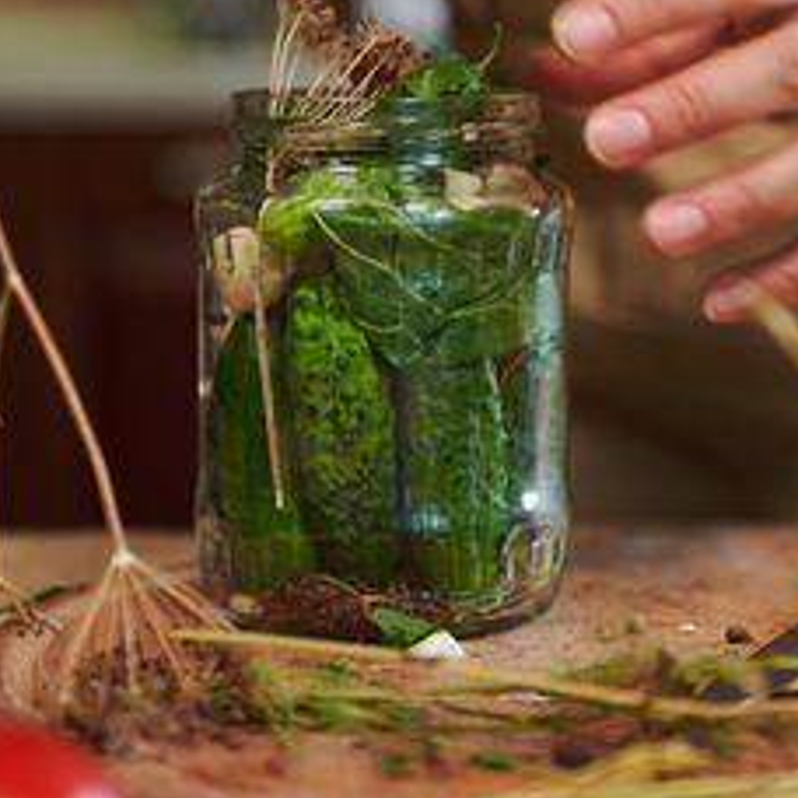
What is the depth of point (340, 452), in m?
0.784
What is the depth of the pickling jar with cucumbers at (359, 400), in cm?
79.2
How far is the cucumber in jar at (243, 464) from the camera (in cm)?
81.0
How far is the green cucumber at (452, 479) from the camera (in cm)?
79.2
